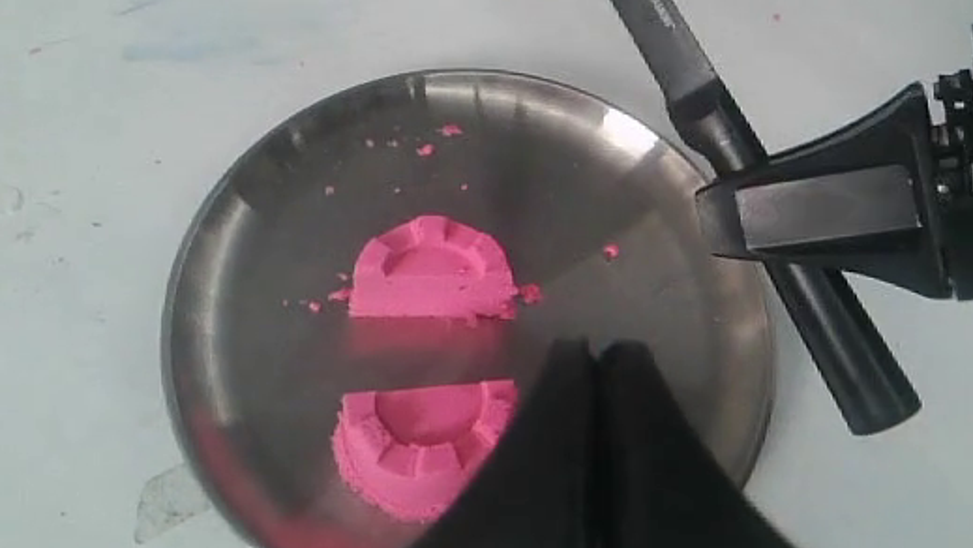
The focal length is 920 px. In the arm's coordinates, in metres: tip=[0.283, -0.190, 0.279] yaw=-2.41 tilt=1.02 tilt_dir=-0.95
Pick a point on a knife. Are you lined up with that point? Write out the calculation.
Knife: pixel (870, 387)
Spot straight below the gripper: below the picture
Gap right in the picture ~ 0.102 m
Gap up in the picture ~ 0.061 m
Picture right, in the arm's axes = (cos(yaw), sin(yaw)) = (cos(-2.41), sin(-2.41)) = (-0.744, -0.668)
Picture up, in the arm's axes = (-sin(yaw), cos(yaw)) = (0.668, -0.744)
Move = gap right * picture right + gap up * picture up = 0.102 * (-0.744, -0.668) + 0.061 * (0.668, -0.744) = (-0.035, -0.114) m
Target = tip + move = (0.283, -0.190) + (-0.035, -0.114) = (0.248, -0.304) m
Distance to move = sqrt((-0.035)**2 + (-0.114)**2) = 0.119 m
Lined up (within 0.02 m)? 0.119 >= 0.02, so no
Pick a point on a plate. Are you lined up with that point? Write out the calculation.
Plate: pixel (527, 158)
Spot straight below the gripper: below the picture
Gap right in the picture ~ 0.017 m
Gap up in the picture ~ 0.240 m
Picture right, in the arm's axes = (cos(yaw), sin(yaw)) = (cos(-2.41), sin(-2.41)) = (-0.744, -0.668)
Picture up, in the arm's axes = (-sin(yaw), cos(yaw)) = (0.668, -0.744)
Move = gap right * picture right + gap up * picture up = 0.017 * (-0.744, -0.668) + 0.240 * (0.668, -0.744) = (0.148, -0.190) m
Target = tip + move = (0.283, -0.190) + (0.148, -0.190) = (0.431, -0.380) m
Distance to move = sqrt(0.148**2 + (-0.190)**2) = 0.241 m
Lined up (within 0.02 m)? 0.241 >= 0.02, so no
